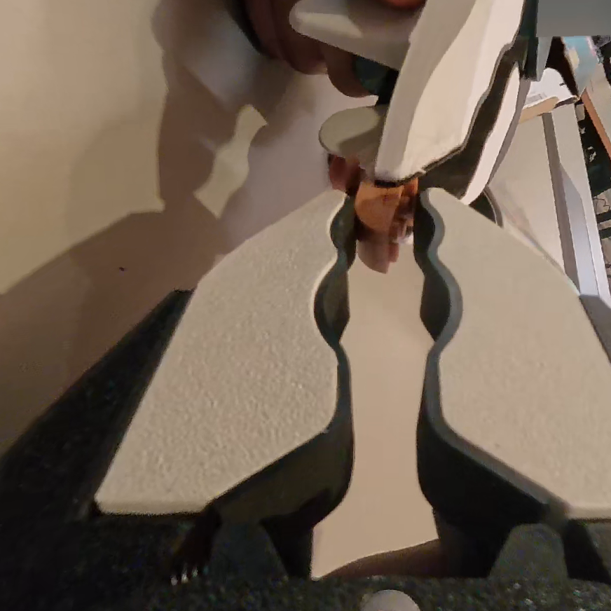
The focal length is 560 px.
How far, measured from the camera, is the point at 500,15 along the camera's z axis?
136 millimetres

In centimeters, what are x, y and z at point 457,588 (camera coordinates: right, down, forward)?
(1.5, 2.6, 5.4)

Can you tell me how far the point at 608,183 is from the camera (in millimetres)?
2672

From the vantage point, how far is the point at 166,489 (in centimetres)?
7.0

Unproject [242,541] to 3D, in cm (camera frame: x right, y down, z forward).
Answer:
(-0.6, 2.4, 6.4)

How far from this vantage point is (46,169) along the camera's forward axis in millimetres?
149

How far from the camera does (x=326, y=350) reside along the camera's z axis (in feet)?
0.277

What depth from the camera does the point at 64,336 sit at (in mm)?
145

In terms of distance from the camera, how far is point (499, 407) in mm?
74

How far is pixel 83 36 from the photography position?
0.540 ft

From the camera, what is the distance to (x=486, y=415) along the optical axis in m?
0.073
